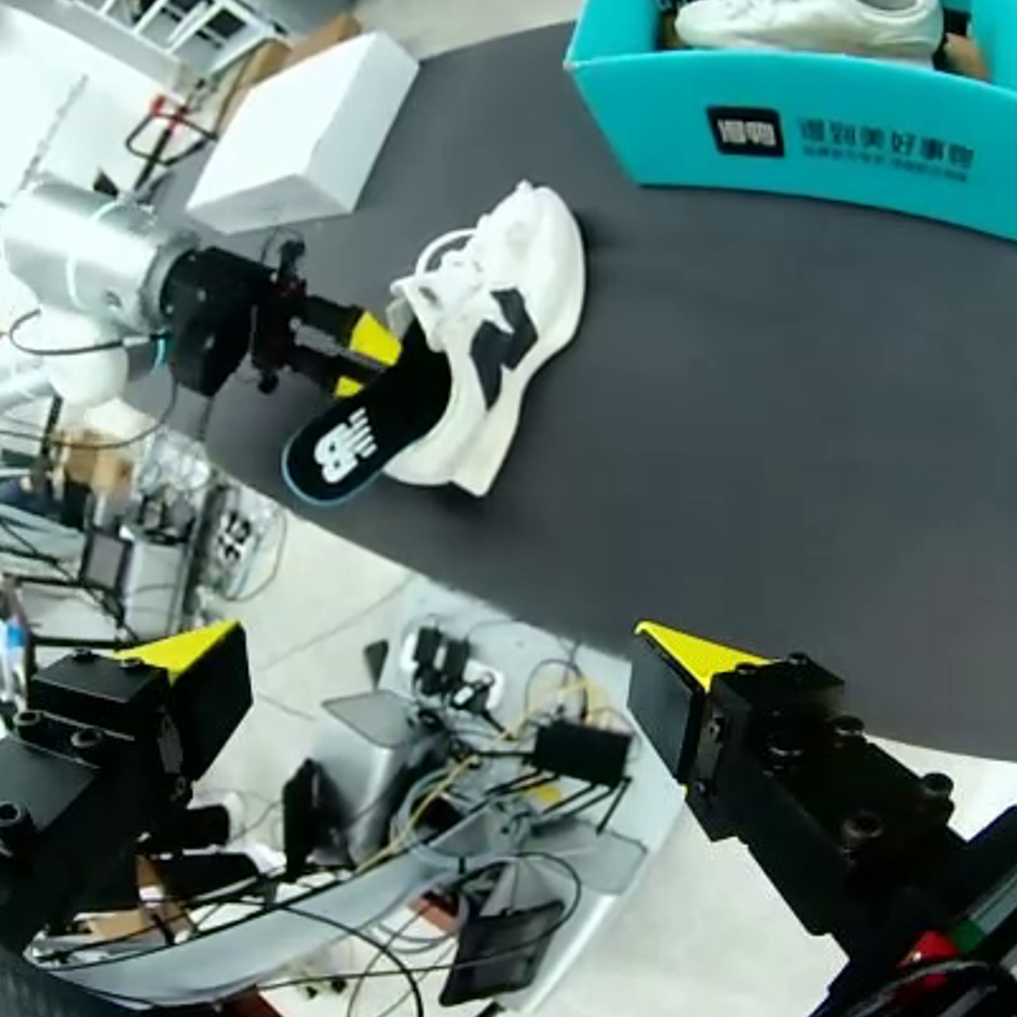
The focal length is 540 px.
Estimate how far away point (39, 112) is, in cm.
274.5
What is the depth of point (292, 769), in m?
1.527
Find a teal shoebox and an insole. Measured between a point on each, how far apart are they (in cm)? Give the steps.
Teal shoebox: pixel (650, 92), depth ≈ 31.2 cm
Insole: pixel (341, 452), depth ≈ 35.7 cm
Difference in the image plane ≈ 34.4 cm
Depth difference = 35.7 - 31.2 = 4.5 cm
Distance = √(difference in the image plane² + depth difference²) = √(34.4² + 4.5²) = 34.7 cm
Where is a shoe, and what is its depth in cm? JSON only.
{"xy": [493, 295], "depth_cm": 41.6}
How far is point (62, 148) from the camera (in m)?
3.096
